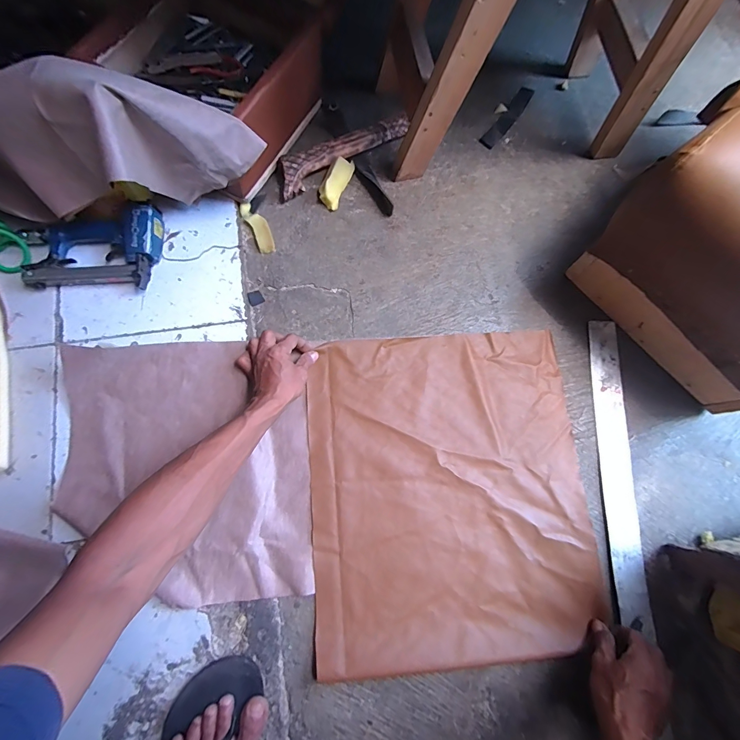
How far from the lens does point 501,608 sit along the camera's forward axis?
51.4 centimetres

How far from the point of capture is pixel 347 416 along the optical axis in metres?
0.571

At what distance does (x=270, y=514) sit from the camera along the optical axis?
1.742 ft

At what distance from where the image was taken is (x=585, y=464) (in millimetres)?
571

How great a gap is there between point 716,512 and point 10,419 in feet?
3.521

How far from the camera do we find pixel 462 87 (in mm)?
519

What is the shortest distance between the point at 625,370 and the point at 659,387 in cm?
6.5

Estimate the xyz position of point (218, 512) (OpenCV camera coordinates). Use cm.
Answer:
(-21.8, 20.5, 51.8)

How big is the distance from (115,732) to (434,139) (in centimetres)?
94.8

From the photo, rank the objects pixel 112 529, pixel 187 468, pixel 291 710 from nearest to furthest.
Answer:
1. pixel 112 529
2. pixel 187 468
3. pixel 291 710

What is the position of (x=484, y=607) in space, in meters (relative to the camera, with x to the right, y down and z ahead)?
(0.164, 0.339, 0.514)

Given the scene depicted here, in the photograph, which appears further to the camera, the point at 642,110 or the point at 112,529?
the point at 642,110

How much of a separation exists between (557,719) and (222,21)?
1205mm

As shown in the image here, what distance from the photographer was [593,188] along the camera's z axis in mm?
694

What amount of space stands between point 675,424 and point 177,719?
83.8 cm

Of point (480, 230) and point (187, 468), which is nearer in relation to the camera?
point (187, 468)

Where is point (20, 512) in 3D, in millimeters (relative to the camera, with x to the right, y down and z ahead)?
(-486, 197, 499)

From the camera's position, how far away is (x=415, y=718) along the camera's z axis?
0.478 metres

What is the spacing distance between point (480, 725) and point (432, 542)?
0.753 ft

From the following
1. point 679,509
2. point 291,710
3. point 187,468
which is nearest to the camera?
point 187,468

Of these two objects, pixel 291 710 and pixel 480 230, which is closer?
pixel 291 710

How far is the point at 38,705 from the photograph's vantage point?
0.687 feet

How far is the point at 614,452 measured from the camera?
581 millimetres
